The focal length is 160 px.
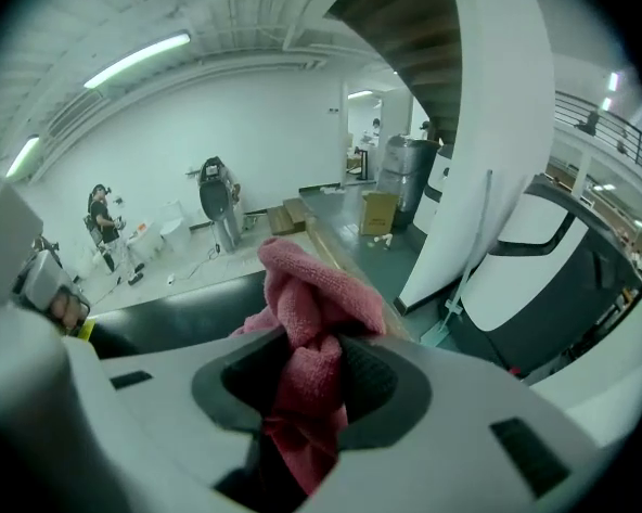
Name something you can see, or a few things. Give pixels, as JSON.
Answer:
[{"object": "cloth", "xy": [315, 300]}]

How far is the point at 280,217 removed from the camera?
282.1 centimetres

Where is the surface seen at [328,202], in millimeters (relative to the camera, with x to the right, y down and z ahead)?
(131, -960, 2803)

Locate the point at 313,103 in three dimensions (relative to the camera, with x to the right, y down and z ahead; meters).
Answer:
(-0.080, -2.698, 2.225)

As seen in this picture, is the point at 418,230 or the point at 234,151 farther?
the point at 234,151

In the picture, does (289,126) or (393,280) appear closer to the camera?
(393,280)

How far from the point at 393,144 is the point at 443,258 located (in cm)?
156.4

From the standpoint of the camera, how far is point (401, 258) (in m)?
1.62

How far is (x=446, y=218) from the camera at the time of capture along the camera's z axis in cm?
69.5

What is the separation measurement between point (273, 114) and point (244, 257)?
243.2 centimetres

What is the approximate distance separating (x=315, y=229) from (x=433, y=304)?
1.54 m

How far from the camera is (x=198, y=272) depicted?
6.382 feet

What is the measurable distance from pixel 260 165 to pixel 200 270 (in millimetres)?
2059

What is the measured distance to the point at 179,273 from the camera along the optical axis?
6.246ft

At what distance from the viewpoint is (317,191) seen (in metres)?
3.22

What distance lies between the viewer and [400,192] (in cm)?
181.2

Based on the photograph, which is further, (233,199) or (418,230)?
(233,199)

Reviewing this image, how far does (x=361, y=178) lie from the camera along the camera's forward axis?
3894mm
